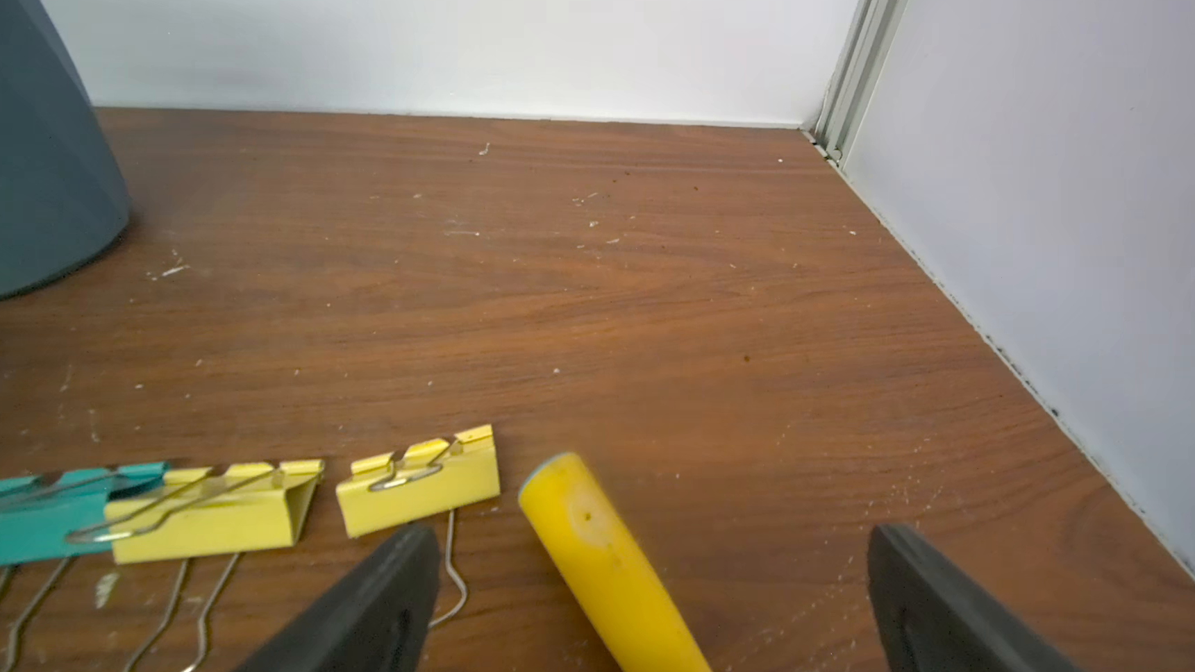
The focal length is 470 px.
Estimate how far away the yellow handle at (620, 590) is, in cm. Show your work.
True size ≈ 2.4 cm
Edge pixels: (585, 612), (654, 570)
Apparent size = √((654 - 585)² + (612 - 570)²) = 81 px
Depth = focal length × true size / apparent size = 470 × 2.4 / 81 = 13.9 cm
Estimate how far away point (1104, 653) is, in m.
0.16
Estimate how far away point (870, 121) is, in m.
0.43
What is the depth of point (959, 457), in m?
0.22
